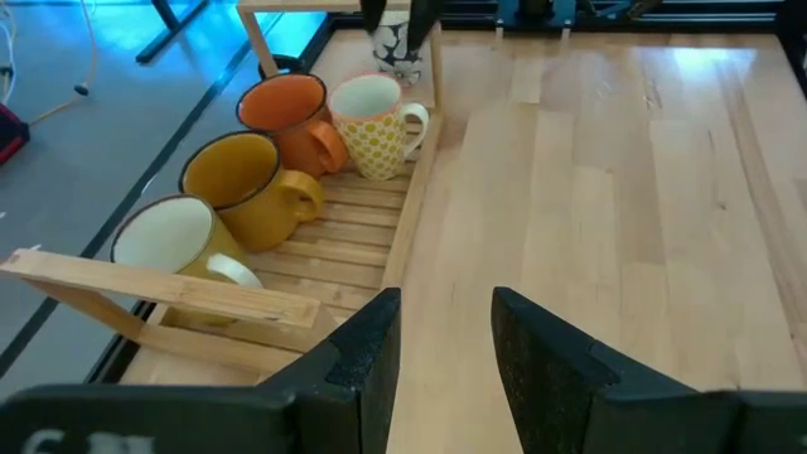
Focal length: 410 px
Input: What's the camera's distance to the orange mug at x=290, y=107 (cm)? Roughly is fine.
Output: It's 53 cm away.
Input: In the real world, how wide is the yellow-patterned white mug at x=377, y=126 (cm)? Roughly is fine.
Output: I'd put it at 12 cm.
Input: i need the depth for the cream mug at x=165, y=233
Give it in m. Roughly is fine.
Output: It's roughly 0.37 m from the lens.
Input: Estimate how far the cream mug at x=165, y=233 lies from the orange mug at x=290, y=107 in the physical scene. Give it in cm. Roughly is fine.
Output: Close to 24 cm.
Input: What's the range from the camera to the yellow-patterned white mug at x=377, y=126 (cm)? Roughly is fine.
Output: It's about 45 cm away.
